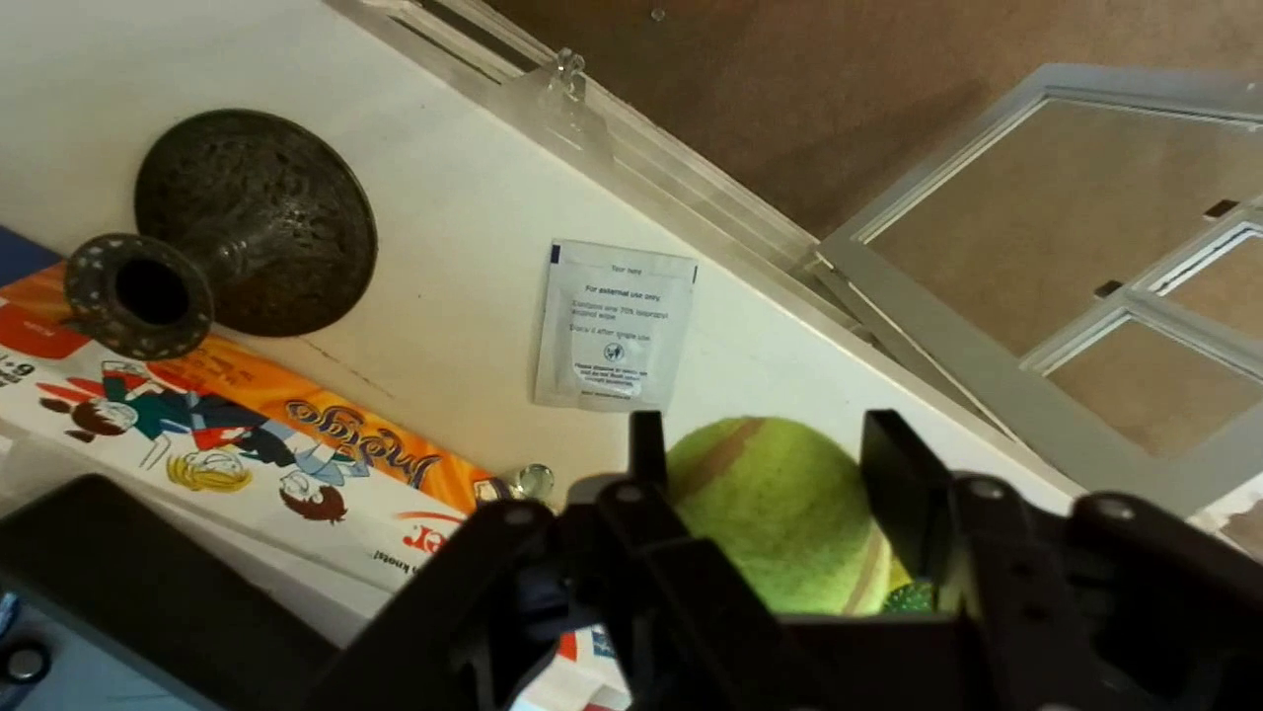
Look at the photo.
How long would a straight line from the green ball seen at (765, 485) to the dark metal candlestick seen at (248, 258) be? Answer: Around 8.4 inches.
Can I get the width of the wipe packet? Answer: Around 2.5 inches.
How much jaw opening does the dark metal candlestick require? Answer: Around 4.1 inches.
What's the z-distance of the dark metal candlestick from the camera? Answer: Around 10.4 inches.
